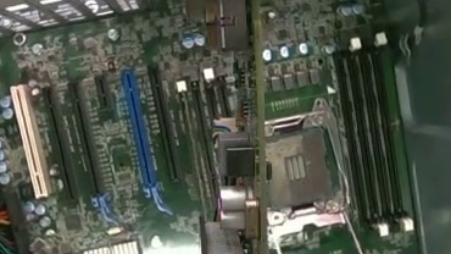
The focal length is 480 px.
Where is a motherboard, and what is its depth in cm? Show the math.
Pixel: (110, 111)
Edge pixels: (27, 220), (399, 118)
Span in the image = sqrt((399 - 27)**2 + (220 - 118)**2) = 386 px
True span ~ 30.5 cm
Depth = focal length * true span / span in the image = 480 * 30.5 / 386 = 37.9 cm
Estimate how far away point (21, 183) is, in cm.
37.1
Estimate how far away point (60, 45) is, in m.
0.365
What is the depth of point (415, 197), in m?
0.388
